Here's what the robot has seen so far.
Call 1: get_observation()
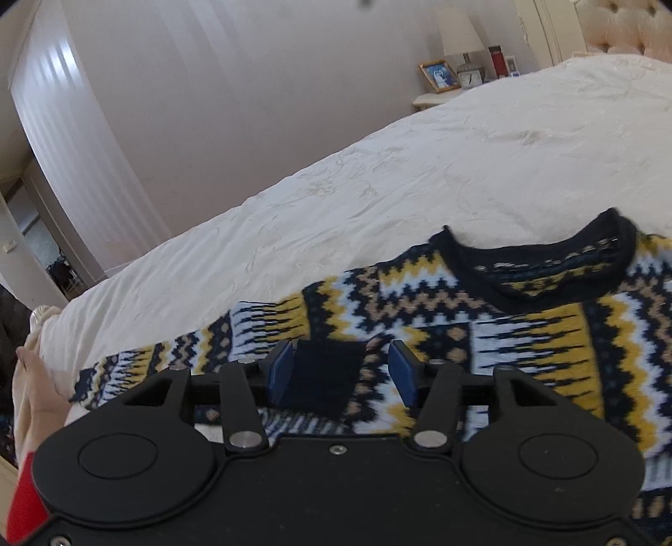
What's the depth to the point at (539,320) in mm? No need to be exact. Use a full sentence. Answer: The point at (539,320) is at a depth of 166 millimetres.
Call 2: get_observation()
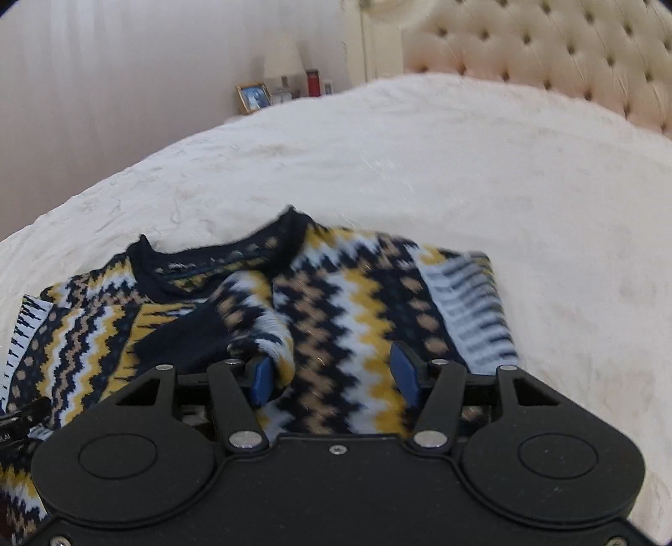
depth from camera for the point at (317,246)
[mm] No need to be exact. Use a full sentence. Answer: The camera sees the point at (317,246) at a depth of 233 millimetres.
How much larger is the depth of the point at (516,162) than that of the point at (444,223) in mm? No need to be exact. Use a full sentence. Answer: The range offset of the point at (516,162) beyond the point at (444,223) is 119 millimetres.
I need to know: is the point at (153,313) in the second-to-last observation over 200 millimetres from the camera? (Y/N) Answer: Y.
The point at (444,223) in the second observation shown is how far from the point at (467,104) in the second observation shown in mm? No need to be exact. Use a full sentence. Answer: The estimated distance from the point at (444,223) in the second observation shown to the point at (467,104) in the second observation shown is 507 millimetres.
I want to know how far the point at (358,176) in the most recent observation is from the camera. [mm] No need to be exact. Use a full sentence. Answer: Looking through the camera, the point at (358,176) in the most recent observation is about 342 millimetres away.
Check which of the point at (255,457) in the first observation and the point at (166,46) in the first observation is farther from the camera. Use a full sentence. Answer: Between the point at (255,457) in the first observation and the point at (166,46) in the first observation, the object deeper in the scene is the point at (166,46) in the first observation.
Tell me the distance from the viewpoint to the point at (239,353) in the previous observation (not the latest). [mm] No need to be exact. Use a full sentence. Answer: The depth of the point at (239,353) in the previous observation (not the latest) is 241 millimetres.
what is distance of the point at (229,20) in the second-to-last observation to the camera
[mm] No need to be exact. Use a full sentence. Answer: The point at (229,20) in the second-to-last observation sits 779 millimetres from the camera.
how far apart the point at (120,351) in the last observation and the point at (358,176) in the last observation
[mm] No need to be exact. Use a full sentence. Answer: A straight line from the point at (120,351) in the last observation to the point at (358,176) in the last observation would be 292 millimetres long.
